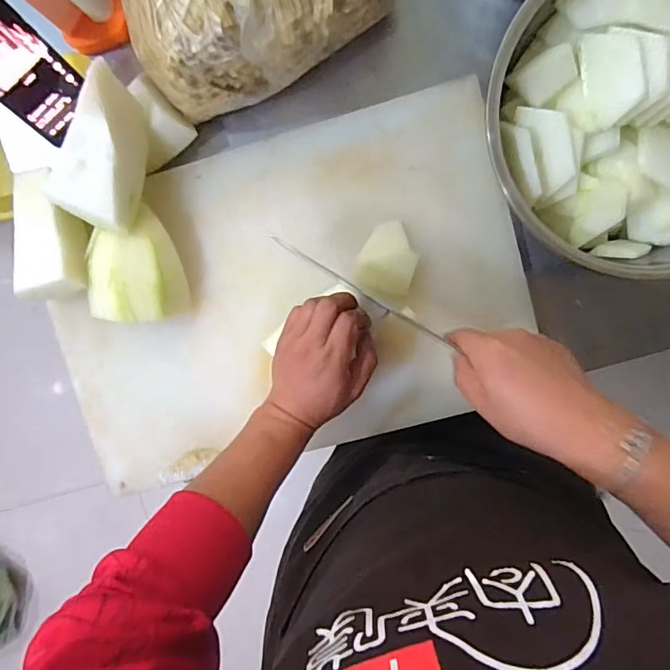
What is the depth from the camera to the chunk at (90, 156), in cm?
49.1
